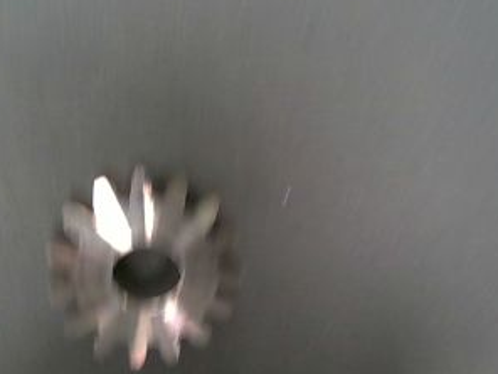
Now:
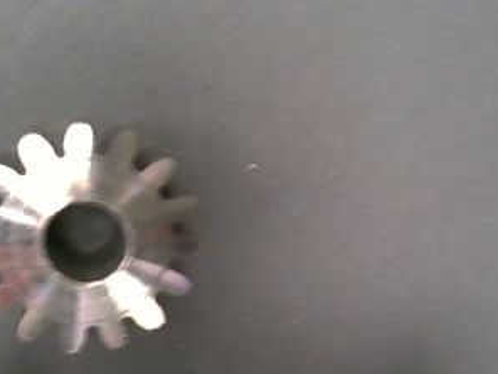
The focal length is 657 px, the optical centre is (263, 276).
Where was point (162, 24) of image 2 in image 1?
[208, 76]
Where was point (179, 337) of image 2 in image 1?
[224, 347]
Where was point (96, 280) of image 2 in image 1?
[155, 309]
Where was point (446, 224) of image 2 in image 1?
[464, 240]
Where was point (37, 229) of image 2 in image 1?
[107, 267]
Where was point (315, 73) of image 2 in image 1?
[343, 111]
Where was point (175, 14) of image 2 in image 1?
[219, 67]
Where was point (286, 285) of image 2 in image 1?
[319, 297]
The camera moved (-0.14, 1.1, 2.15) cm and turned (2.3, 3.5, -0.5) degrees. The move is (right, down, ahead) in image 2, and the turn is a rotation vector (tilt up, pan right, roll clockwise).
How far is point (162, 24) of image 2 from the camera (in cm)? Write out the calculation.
Match in image 1: (208, 76)
Lens distortion: small
With the camera's turn undone = (208, 76) rotated by (-2.3, -3.5, 0.5) degrees = (170, 103)
Disparity in y = 103 - 24 = 79 px
Pixels from centre = 103 - 276 = -173 px
Depth = (focal length · move down - pixels from centre · move ahead) / disparity = (657 · 1.1 - (-173) · 2.15) / 79 = (722.7 - (-371.95)) / 79 = 1094.65 / 79 = 13.9 cm
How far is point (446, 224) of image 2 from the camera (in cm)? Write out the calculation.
Match in image 1: (464, 240)
Lens distortion: small
With the camera's turn undone = (464, 240) rotated by (-2.3, -3.5, 0.5) degrees = (421, 268)
Disparity in y = 268 - 224 = 44 px
Pixels from centre = 268 - 276 = -8 px
Depth = (focal length · move down - pixels from centre · move ahead) / disparity = (657 · 1.1 - (-8) · 2.15) / 44 = (722.7 - (-17.2)) / 44 = 739.9 / 44 = 16.8 cm
